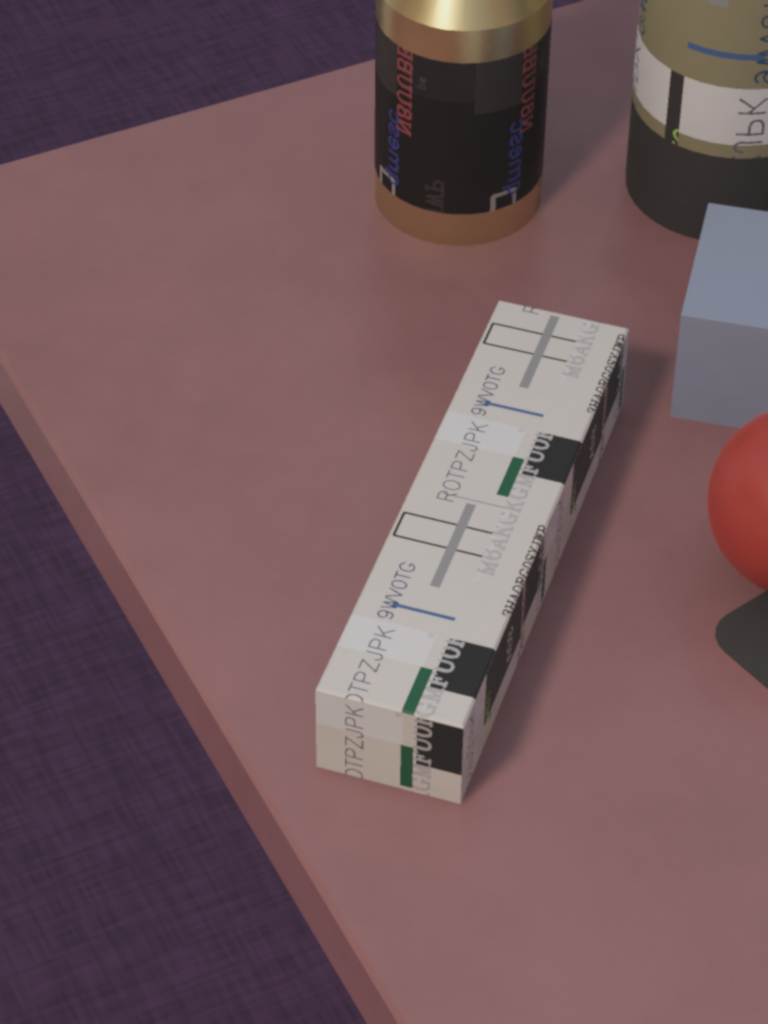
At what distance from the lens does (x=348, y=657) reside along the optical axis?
862 millimetres

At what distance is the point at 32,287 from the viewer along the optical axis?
1044 mm

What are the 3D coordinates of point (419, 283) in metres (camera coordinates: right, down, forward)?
(0.013, -0.085, 1.048)

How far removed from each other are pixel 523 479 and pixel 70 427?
0.564 feet

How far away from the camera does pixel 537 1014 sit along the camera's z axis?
813 millimetres

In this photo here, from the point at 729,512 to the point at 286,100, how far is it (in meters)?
0.316

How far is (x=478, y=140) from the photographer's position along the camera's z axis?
1.030 m

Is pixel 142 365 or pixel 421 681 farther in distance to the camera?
pixel 142 365

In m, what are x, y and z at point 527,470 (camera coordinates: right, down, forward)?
(0.047, -0.014, 0.923)

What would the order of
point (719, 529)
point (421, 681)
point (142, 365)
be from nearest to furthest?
point (421, 681)
point (719, 529)
point (142, 365)

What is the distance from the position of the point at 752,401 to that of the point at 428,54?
6.69 inches

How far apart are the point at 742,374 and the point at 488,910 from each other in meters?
0.234

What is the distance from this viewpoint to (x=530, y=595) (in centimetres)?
90.4

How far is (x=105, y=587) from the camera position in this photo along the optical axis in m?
2.030

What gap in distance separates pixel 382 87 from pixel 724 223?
13.8 centimetres

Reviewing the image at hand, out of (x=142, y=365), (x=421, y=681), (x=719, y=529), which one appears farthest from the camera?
(x=142, y=365)

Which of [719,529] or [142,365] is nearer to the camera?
[719,529]

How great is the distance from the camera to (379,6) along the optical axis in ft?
3.334

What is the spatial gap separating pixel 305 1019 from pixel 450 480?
2.978 feet

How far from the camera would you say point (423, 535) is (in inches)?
35.45

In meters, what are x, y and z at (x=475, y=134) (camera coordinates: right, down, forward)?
(0.033, -0.138, 1.028)

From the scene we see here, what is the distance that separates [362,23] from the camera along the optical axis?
8.329ft

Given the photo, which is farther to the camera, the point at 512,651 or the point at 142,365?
the point at 142,365
